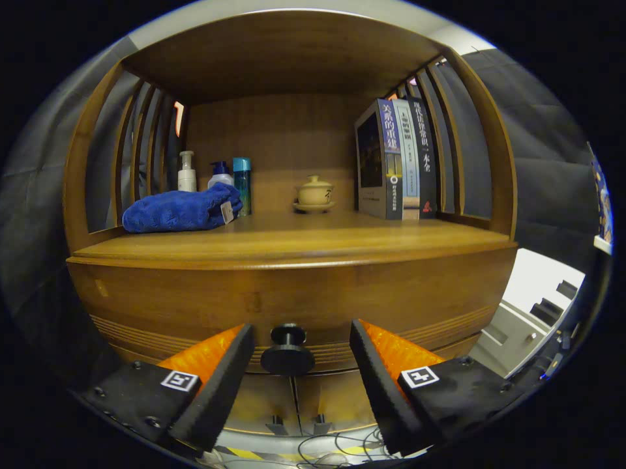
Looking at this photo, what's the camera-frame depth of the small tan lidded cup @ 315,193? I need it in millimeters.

448 millimeters

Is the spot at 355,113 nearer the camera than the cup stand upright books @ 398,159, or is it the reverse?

the cup stand upright books @ 398,159

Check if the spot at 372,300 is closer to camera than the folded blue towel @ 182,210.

yes

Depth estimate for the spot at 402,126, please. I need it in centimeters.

31.9 centimeters

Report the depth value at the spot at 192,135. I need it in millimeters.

476 millimeters

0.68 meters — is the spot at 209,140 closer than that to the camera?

yes

